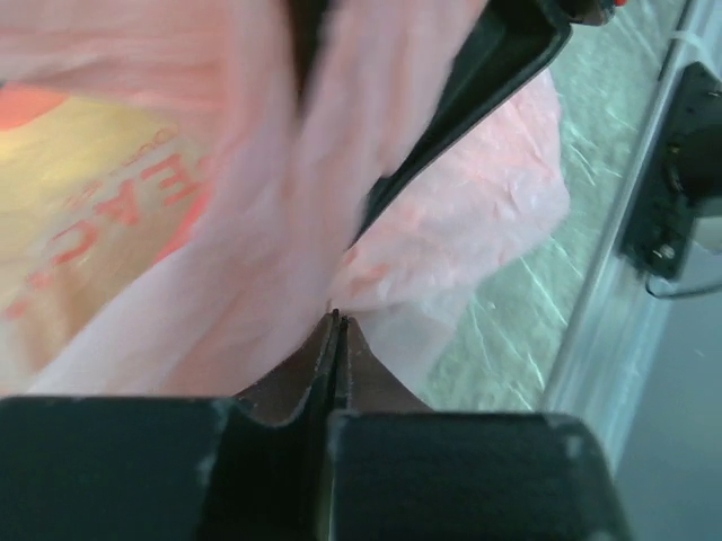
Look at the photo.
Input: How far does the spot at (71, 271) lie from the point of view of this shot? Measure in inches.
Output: 6.4 in.
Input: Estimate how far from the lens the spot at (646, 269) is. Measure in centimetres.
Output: 38.2 cm.
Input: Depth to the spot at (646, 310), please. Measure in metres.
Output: 0.383 m.
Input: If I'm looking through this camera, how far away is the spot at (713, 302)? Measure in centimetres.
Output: 41.7 cm.
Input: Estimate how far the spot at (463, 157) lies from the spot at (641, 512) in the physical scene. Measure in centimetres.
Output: 36.7 cm.
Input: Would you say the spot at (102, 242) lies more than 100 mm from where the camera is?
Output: Yes.
